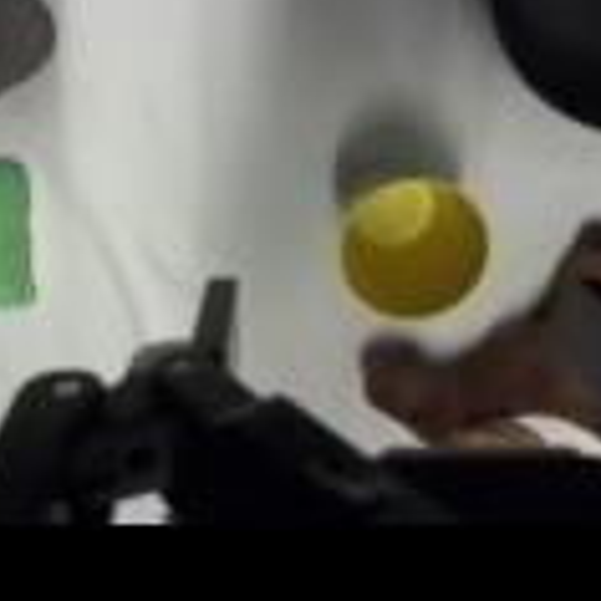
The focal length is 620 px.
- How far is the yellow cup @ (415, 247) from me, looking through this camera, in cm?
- 38.3cm
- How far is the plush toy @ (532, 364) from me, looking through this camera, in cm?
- 38.4cm
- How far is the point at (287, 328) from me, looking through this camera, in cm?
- 42.8cm
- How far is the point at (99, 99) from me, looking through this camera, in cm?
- 36.4cm
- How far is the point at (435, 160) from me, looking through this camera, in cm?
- 37.7cm
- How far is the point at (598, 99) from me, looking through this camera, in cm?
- 32.5cm
